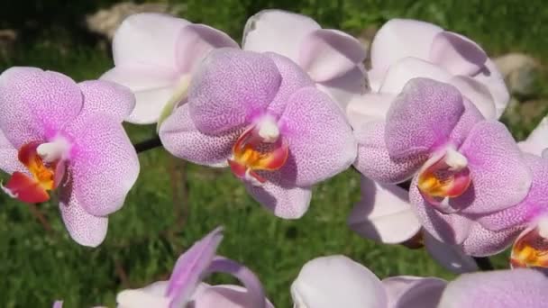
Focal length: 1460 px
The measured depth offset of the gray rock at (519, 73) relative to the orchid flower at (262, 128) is 188.8 cm.
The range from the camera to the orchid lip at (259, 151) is 67.8 cm.
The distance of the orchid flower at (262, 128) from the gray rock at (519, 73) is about 194.1 cm.
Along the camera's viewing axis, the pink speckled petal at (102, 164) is 67.2 cm out.
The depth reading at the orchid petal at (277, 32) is 70.5 cm.
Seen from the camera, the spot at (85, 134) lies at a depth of 67.8 cm.
